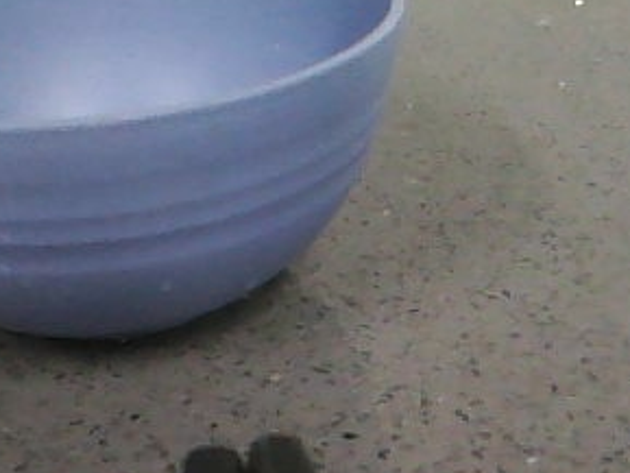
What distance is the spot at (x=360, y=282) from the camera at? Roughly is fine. 28 cm.
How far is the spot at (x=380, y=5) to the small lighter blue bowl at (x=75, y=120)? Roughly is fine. 10 cm.
